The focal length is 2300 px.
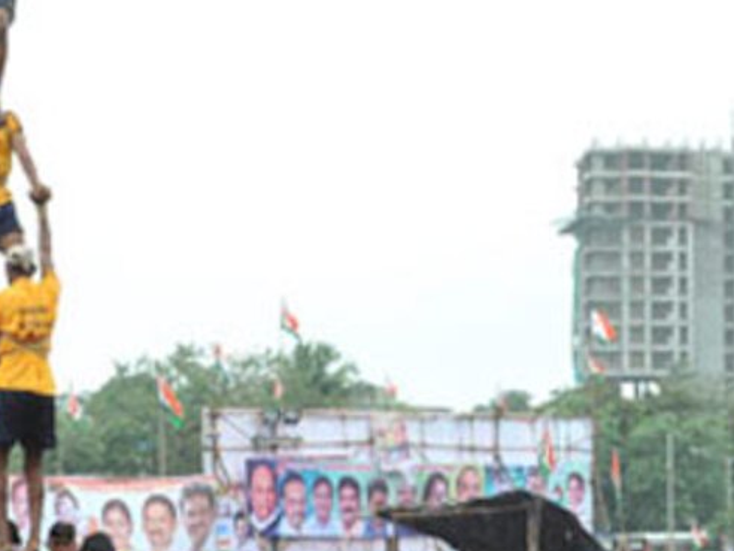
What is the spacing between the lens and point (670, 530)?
77976mm

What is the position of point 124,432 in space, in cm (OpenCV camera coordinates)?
(-741, 479, 7030)

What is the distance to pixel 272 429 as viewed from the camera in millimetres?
38709

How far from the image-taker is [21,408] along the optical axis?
13794 mm

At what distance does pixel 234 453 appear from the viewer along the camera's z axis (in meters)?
37.4

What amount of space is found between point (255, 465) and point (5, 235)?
22831 millimetres

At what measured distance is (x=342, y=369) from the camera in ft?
249

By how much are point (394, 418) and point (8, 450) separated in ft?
88.8

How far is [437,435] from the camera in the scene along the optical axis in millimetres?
42241

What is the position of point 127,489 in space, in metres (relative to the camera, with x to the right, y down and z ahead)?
(-3.85, 3.43, 37.04)

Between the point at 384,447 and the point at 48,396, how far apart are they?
2685 centimetres

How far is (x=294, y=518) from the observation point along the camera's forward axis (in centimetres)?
3775

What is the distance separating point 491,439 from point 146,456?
27.5 m

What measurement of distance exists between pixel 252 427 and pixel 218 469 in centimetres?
272

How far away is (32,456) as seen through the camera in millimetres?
13946

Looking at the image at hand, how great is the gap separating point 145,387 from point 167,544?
4174 cm

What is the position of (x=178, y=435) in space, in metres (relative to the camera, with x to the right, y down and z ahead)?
(-5.80, 4.90, 70.74)

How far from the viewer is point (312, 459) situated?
125 feet
